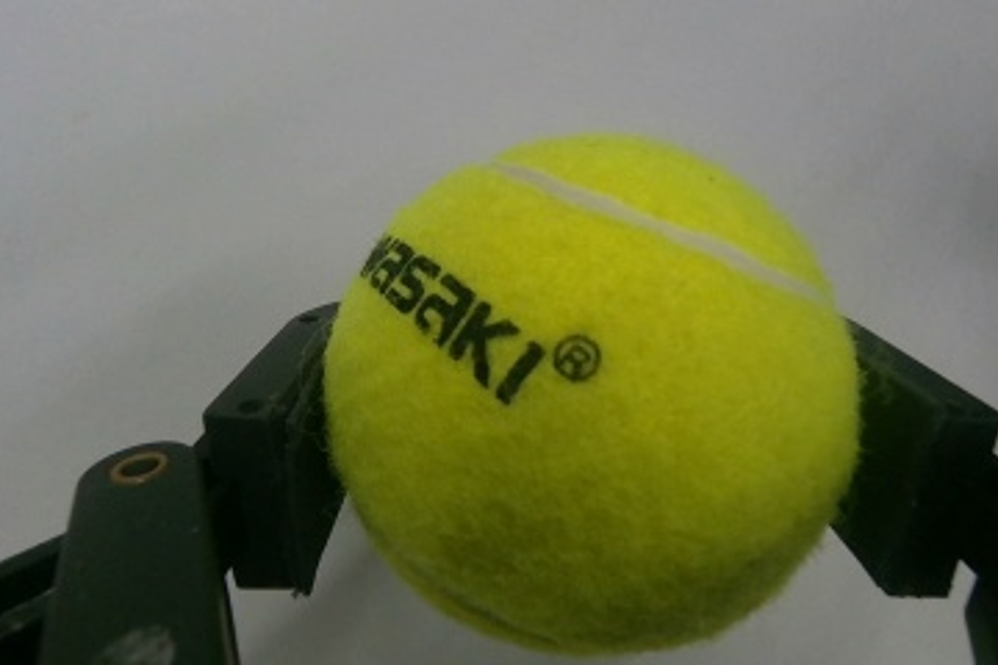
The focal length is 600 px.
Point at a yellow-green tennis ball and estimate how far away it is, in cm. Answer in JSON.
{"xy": [594, 367], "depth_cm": 4.3}
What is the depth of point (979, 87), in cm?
25.5
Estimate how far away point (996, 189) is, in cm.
23.1
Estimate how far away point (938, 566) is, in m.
0.073
